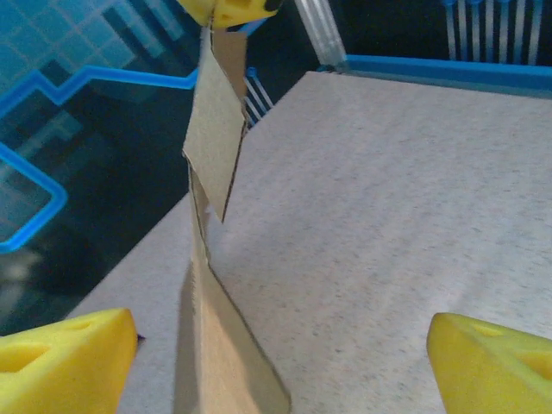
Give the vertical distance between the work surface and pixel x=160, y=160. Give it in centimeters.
Its height is 8.3 centimetres.
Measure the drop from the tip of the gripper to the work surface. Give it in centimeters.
The drop is 26.1 centimetres.
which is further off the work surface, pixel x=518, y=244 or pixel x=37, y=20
Pixel x=37, y=20 is higher.
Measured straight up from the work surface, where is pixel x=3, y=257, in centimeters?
It's 14.4 centimetres up.
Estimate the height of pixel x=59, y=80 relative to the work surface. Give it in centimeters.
Its height is 26.7 centimetres.
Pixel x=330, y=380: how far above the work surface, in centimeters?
It's 0.0 centimetres up.
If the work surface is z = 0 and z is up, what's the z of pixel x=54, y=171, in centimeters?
Its height is 18.5 centimetres.
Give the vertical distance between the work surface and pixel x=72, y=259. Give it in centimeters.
It's 6.7 centimetres up.
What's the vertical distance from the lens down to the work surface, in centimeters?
The camera is at 34.5 centimetres.
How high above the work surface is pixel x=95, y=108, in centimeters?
Its height is 21.1 centimetres.
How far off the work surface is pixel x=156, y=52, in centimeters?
Its height is 21.4 centimetres.
